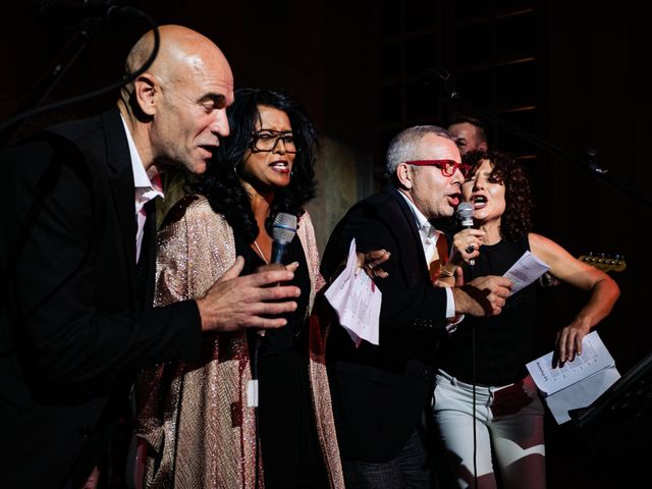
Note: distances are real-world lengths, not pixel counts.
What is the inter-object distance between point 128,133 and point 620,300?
4028mm

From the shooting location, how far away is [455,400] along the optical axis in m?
3.30

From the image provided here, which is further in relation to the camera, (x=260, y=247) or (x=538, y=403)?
(x=538, y=403)

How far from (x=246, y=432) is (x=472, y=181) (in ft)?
6.45

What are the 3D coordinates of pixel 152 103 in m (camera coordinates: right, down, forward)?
(-0.54, -0.44, 2.13)

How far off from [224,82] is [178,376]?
1.02m

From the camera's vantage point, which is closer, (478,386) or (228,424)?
(228,424)

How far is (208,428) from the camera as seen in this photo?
234cm

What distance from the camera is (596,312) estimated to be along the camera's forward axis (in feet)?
11.4

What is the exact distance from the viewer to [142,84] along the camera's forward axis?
6.94 ft

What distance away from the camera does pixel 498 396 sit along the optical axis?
3283 millimetres

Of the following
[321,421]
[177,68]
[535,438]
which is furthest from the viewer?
[535,438]

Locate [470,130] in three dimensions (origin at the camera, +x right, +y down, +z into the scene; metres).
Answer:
(0.93, -0.73, 4.43)

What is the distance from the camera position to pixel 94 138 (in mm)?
1977

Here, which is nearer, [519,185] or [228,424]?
[228,424]

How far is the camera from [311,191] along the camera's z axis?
10.4 feet

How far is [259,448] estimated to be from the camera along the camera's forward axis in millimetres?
2447

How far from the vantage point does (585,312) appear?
3.48 meters

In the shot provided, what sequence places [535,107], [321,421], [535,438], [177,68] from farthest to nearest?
1. [535,107]
2. [535,438]
3. [321,421]
4. [177,68]

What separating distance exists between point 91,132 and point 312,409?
1333 mm

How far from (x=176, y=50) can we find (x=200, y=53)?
72 millimetres

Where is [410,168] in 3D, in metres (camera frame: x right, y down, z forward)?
(0.42, -0.38, 3.40)

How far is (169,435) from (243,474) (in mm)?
288
